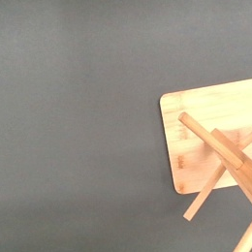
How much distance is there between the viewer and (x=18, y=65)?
0.592 metres

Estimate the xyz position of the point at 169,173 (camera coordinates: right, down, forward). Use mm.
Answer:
(70, 75, 595)

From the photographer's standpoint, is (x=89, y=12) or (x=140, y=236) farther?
(x=140, y=236)

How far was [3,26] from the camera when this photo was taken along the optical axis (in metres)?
0.587

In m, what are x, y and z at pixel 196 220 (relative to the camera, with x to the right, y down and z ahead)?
(0.115, 0.155, 0.602)

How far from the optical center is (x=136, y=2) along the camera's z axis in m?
0.567

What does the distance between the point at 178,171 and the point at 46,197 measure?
0.717 feet

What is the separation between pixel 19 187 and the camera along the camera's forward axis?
0.617m

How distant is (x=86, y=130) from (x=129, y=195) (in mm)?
125

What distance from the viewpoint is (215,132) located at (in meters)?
0.555

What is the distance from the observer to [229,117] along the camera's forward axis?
0.566 meters

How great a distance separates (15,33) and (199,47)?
0.280 m

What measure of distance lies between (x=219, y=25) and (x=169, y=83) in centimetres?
11.5

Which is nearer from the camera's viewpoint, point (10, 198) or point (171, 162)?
point (171, 162)

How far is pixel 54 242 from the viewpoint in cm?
62.4

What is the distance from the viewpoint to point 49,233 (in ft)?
2.043

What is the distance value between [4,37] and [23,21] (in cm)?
3.8

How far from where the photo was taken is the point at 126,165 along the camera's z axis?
0.599 meters

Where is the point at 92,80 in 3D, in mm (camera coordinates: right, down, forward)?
(-50, -70, 586)

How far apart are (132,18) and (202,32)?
107 millimetres

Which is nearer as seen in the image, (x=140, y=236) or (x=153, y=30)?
(x=153, y=30)
